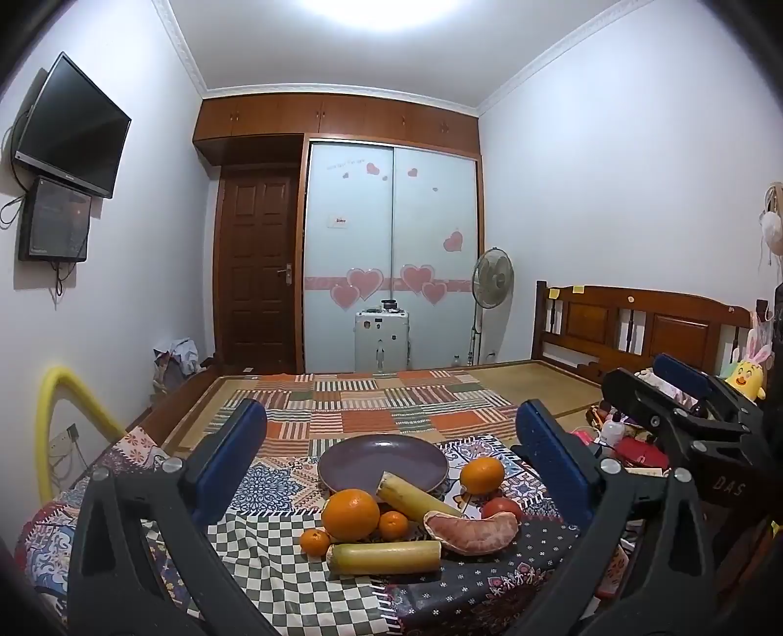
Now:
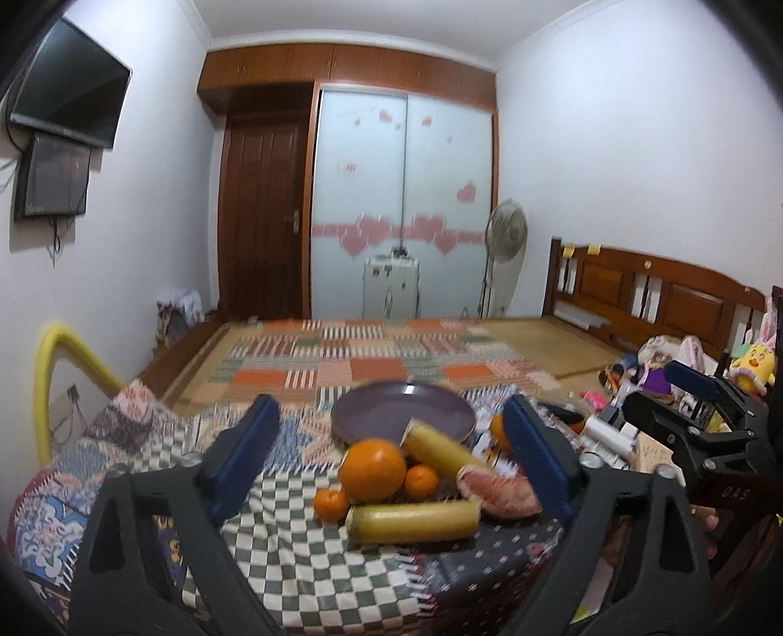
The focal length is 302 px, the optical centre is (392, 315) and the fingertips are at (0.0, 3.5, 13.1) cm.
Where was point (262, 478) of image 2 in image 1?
[256, 520]
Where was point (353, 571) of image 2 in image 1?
[332, 596]
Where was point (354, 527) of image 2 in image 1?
[333, 561]
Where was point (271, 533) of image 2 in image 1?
[264, 565]
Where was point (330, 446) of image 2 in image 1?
[317, 494]
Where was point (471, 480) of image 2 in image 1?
[435, 523]
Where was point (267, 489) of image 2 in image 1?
[262, 529]
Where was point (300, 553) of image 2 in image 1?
[288, 581]
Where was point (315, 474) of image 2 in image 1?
[303, 517]
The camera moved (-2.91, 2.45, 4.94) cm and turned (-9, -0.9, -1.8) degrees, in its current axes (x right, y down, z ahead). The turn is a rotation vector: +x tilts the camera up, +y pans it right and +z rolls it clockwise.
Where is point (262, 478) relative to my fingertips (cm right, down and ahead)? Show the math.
Match in image 1: (256, 520)
Lens distortion: too large to triangulate
Depth by eye ≈ 27.7 cm
Right of the camera ≈ -14.6 cm
Down from the camera ≈ 18.2 cm
Offset = (right, down, depth) - fingertips = (-14.6, 18.2, 27.7) - (0.0, 3.5, 13.1) = (-14.6, 14.7, 14.6) cm
Would closing now pinch that exact spot? no
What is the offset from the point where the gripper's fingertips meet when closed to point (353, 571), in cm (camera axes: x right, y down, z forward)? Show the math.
Match in image 1: (332, 596)
Lens distortion: too large to triangulate
Depth by eye ≈ 17.6 cm
Right of the camera ≈ -3.2 cm
Down from the camera ≈ 20.8 cm
Offset = (right, down, depth) - fingertips = (-3.2, 20.8, 17.6) - (0.0, 3.5, 13.1) = (-3.2, 17.3, 4.5) cm
Would closing now pinch that exact spot? no
